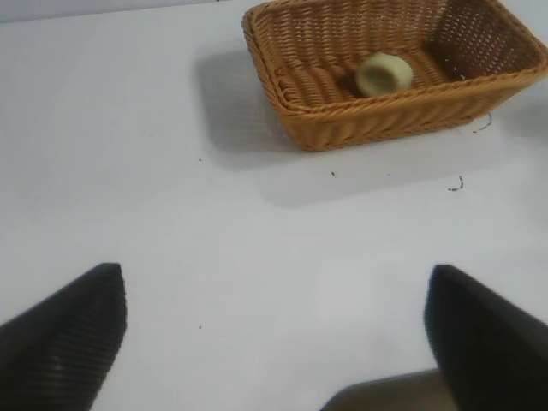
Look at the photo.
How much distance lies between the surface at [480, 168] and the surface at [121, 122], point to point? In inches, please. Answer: Around 14.6in, point to point.
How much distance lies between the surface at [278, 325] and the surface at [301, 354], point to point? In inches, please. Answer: Around 1.1in, point to point.
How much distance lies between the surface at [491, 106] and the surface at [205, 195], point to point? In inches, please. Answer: Around 11.5in, point to point.
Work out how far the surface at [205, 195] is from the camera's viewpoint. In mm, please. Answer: About 414mm.
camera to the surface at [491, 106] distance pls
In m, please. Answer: About 0.438m.
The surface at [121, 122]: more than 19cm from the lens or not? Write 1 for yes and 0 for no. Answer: 1
